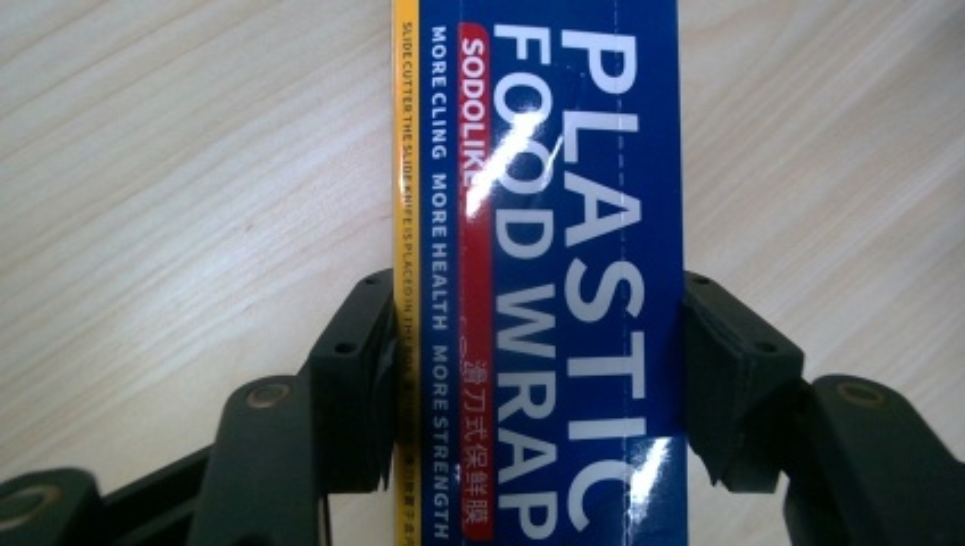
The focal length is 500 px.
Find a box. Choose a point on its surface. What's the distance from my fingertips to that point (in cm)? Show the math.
Where the fingertips would meet: at (524, 306), depth: about 11.4 cm
Box: at (540, 460), depth: about 8.7 cm
Ahead = object depth - fingertip depth = 8.7 - 11.4 = -2.7 cm
Right of the fingertips: about 0.1 cm
Down from the fingertips: about 2.6 cm
Total distance = sqrt(ahead^2 + right^2 + down^2) = sqrt((-2.7)^2 + 0.1^2 + 2.6^2) = 3.7 cm
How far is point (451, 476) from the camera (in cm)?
8.5
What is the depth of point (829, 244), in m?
0.207
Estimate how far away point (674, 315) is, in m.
0.091
